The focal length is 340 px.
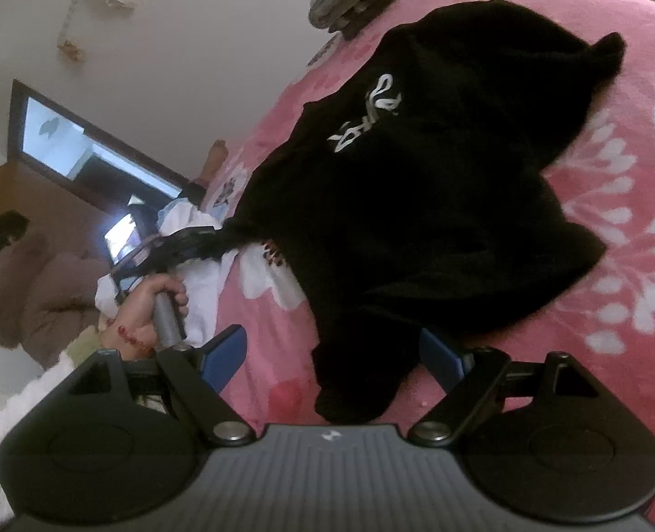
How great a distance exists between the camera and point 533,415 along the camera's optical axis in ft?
0.18

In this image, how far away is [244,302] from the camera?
1.392ft

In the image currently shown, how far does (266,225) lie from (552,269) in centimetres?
36.8

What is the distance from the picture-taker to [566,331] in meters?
0.12

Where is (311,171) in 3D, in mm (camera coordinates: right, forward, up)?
(-20, 395, 112)

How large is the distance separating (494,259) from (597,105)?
0.396 feet

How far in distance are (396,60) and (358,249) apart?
215 mm

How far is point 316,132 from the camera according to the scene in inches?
16.97

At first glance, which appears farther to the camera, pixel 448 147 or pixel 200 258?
pixel 200 258

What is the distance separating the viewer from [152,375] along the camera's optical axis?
0.271 ft

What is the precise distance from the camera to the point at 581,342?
0.12 m

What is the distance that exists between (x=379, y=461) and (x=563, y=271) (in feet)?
0.44

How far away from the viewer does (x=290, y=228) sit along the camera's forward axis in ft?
1.26

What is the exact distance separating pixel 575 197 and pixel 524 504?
16.2 centimetres

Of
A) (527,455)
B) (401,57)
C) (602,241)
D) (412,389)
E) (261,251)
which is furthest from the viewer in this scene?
(261,251)

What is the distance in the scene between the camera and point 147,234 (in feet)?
1.29

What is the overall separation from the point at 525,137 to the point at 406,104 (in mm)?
127

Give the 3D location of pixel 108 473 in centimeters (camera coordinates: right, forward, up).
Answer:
(-3.6, 4.0, -3.4)

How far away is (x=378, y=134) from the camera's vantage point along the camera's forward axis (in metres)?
0.27

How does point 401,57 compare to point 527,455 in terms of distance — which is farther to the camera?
point 401,57

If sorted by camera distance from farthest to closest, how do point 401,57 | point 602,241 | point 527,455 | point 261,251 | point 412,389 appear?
point 261,251 > point 401,57 > point 412,389 > point 602,241 > point 527,455

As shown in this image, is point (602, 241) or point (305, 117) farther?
point (305, 117)

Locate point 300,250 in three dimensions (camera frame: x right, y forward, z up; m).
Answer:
(-0.027, 0.345, 0.015)
